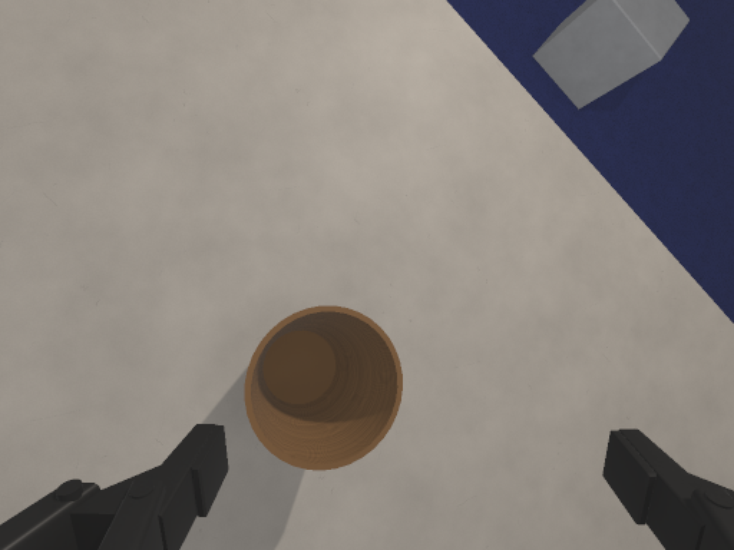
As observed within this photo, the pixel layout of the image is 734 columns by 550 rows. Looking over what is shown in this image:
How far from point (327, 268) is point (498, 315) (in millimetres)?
147

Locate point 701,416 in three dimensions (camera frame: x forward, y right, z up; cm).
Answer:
(40.9, 32.0, -13.5)

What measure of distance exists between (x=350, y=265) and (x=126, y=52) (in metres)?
0.206

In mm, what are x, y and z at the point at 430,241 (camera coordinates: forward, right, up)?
(338, 50, 27)

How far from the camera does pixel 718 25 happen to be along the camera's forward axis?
73.60 inches

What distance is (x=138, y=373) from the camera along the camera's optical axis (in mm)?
267

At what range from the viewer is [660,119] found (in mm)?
1702

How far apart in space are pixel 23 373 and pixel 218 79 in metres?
0.222

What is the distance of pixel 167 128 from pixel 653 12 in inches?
61.36

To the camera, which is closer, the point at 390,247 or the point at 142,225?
the point at 142,225

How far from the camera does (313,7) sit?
32.6cm

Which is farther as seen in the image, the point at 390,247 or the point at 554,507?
the point at 554,507

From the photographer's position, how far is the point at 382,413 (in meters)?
0.227

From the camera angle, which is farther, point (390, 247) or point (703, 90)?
point (703, 90)

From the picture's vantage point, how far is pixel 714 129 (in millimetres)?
1796

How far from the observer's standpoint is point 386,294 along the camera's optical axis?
0.322 meters

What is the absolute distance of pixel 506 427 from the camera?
0.343 metres

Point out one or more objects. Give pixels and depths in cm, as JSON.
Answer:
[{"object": "cup", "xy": [323, 387], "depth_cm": 29.7}]
